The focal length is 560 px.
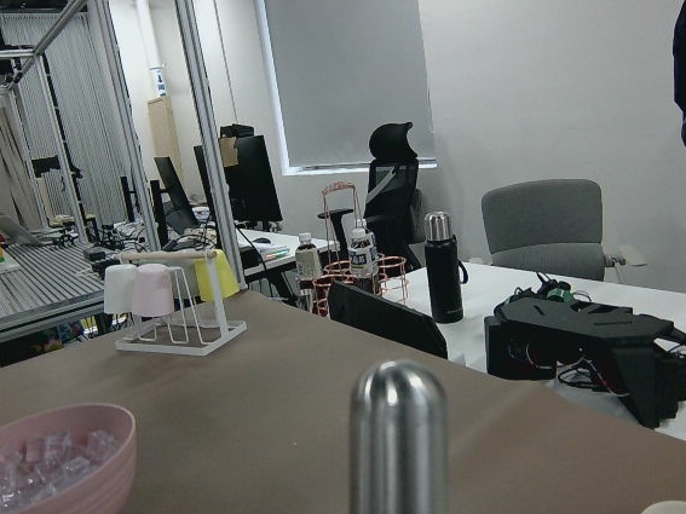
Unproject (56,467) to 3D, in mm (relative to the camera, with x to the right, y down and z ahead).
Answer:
(-306, 225, 599)

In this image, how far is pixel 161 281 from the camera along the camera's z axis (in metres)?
1.012

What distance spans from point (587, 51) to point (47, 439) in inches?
96.19

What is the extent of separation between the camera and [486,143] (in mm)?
2880

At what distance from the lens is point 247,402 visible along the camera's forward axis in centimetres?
80.1

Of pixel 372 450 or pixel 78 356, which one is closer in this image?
pixel 372 450

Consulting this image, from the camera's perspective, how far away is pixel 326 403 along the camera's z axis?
762 mm

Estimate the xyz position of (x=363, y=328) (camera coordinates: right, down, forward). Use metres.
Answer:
(0.040, 0.138, 1.078)

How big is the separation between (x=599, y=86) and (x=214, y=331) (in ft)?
6.623

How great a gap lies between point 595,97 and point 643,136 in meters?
0.261

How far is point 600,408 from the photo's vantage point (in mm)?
835

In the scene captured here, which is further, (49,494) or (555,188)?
(555,188)

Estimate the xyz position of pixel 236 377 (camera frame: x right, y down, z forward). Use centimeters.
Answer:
(-16.8, 19.1, 88.6)

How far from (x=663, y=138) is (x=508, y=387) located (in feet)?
6.332

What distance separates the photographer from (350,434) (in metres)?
0.113

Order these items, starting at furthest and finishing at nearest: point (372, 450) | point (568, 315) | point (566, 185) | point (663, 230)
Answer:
point (663, 230)
point (566, 185)
point (568, 315)
point (372, 450)

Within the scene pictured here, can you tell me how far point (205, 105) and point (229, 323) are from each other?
0.508 m

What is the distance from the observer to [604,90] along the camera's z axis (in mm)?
2338

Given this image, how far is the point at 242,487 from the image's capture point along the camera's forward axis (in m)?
0.606

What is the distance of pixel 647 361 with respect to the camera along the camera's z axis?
734 millimetres

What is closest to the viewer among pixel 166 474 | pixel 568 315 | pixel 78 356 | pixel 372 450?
pixel 372 450

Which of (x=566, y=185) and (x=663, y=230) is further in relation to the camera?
(x=663, y=230)

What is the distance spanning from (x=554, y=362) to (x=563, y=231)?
52.31 inches
